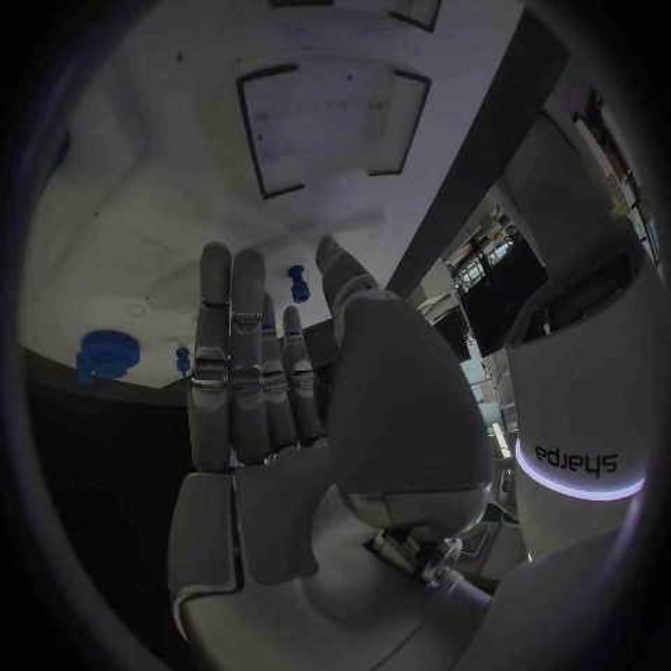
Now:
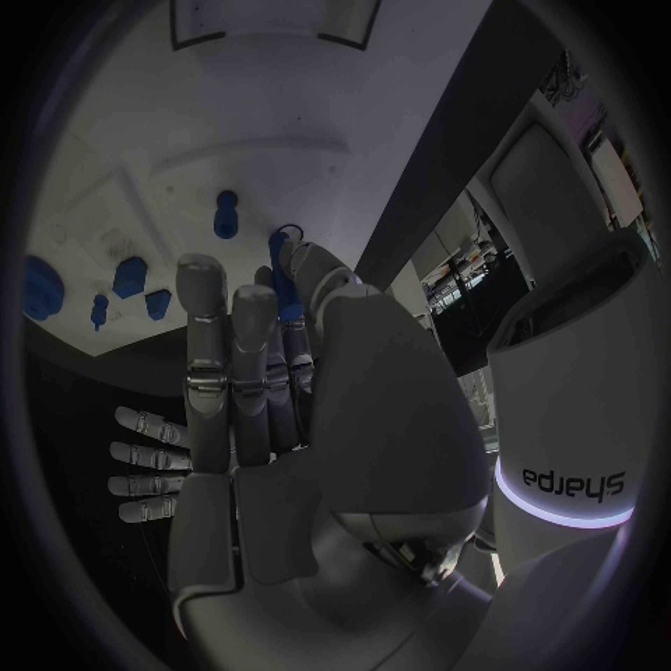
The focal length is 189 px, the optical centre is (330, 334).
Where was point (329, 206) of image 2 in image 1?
[369, 255]
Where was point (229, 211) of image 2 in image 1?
[301, 283]
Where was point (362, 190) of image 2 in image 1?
[394, 238]
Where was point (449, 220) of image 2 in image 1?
hidden
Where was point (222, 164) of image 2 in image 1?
[293, 250]
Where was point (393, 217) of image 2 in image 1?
[418, 245]
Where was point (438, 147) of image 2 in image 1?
[453, 191]
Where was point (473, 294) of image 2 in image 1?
[497, 271]
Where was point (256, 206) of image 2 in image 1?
[316, 269]
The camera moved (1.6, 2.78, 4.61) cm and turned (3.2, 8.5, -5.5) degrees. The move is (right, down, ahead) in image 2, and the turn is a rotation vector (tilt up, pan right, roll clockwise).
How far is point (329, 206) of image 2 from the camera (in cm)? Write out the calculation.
In image 1: (369, 255)
Lens distortion: too large to triangulate
Depth by eye: about 12.3 cm
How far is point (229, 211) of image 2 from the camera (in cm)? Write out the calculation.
In image 1: (301, 283)
Lens distortion: too large to triangulate
Depth by eye: about 8.2 cm
